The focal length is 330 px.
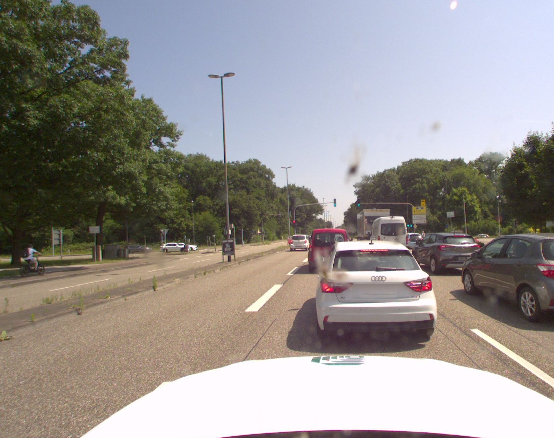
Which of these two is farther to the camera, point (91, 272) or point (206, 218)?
point (206, 218)

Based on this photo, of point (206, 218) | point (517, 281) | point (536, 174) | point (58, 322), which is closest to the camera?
point (517, 281)

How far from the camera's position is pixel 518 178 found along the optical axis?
2131 centimetres

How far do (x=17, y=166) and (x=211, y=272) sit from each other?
1230cm

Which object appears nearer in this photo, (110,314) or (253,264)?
(110,314)

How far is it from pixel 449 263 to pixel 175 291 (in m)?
8.90

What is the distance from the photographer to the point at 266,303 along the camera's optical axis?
7.41 m

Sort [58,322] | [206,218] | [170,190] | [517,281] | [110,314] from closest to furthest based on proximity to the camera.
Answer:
[517,281] < [58,322] < [110,314] < [170,190] < [206,218]

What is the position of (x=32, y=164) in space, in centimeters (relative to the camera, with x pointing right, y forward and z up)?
(-1204, 1909, 264)

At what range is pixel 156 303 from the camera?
8025mm

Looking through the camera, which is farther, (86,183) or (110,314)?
(86,183)

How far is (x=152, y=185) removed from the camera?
37102 millimetres

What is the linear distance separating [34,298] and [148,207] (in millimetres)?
27974

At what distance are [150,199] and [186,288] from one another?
96.9 feet

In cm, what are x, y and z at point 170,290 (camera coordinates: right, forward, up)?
(-288, 978, -201)

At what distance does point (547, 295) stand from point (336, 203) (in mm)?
42616

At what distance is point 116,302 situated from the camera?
8122mm

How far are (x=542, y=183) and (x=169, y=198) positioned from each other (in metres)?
35.2

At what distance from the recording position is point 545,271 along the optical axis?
4531 mm

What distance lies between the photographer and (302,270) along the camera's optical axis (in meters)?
13.9

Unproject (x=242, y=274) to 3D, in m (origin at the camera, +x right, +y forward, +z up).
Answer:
(-1.20, 12.92, -2.16)

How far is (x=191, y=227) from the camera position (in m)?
78.5

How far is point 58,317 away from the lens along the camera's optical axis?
6625 mm
